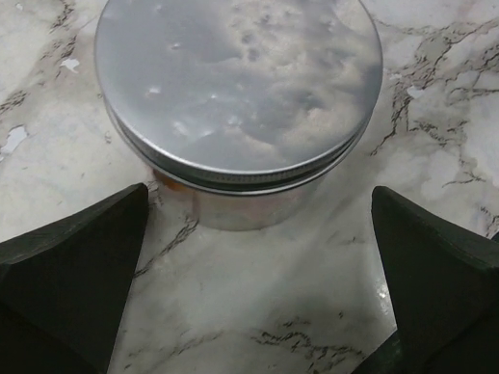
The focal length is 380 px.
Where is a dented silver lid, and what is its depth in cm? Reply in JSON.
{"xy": [239, 55], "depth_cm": 10.5}
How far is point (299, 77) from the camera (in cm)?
10.5
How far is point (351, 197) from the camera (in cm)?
16.4
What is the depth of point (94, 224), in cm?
10.5
